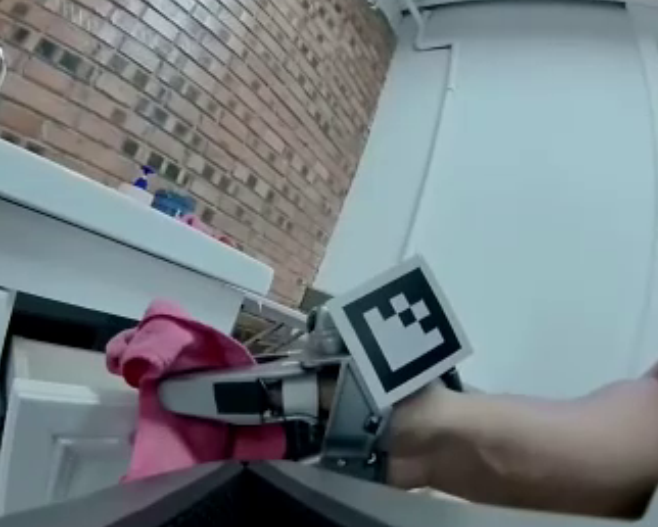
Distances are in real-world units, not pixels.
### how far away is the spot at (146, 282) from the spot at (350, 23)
It's about 160 centimeters.

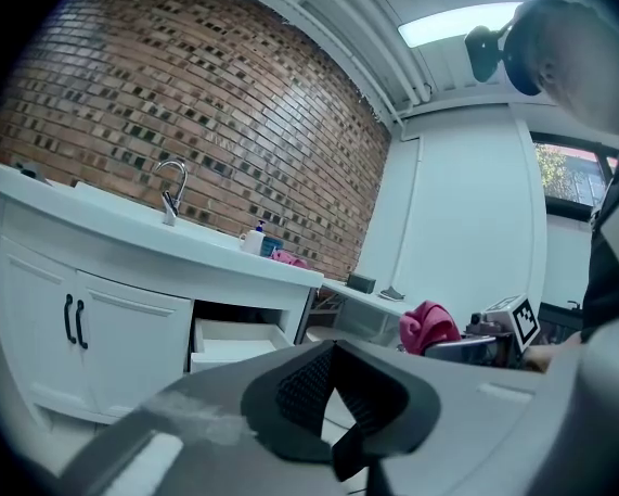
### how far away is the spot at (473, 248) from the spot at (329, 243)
It's about 102 centimeters.

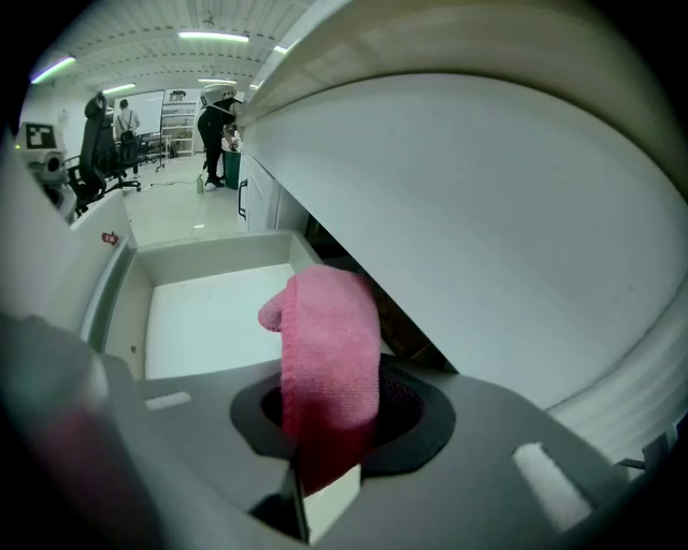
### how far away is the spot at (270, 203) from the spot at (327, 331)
It's about 21 centimeters.

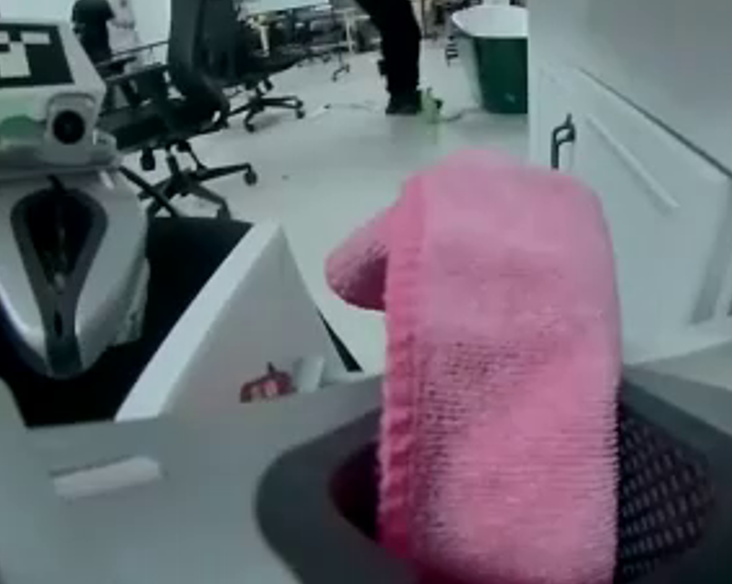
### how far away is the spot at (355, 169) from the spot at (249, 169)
It's about 64 centimeters.

